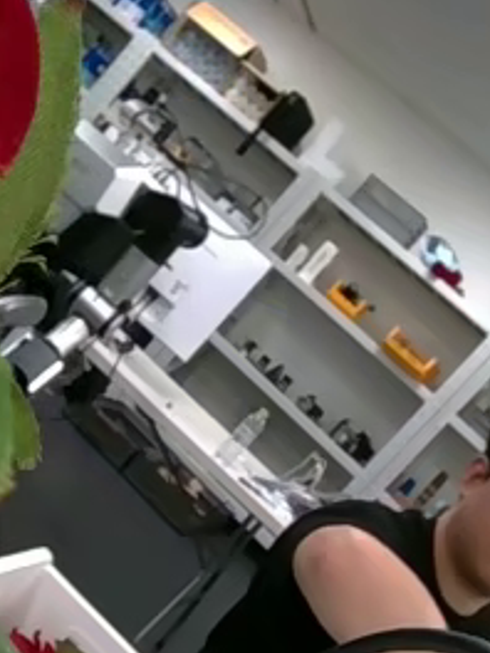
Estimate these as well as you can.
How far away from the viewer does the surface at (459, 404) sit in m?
5.66 meters.

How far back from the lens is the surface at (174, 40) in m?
6.44 meters.

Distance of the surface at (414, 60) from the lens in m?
5.71 meters.

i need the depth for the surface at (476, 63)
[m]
5.15 meters.

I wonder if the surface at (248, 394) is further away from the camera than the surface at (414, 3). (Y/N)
Y.

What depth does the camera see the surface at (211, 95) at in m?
6.23 meters.

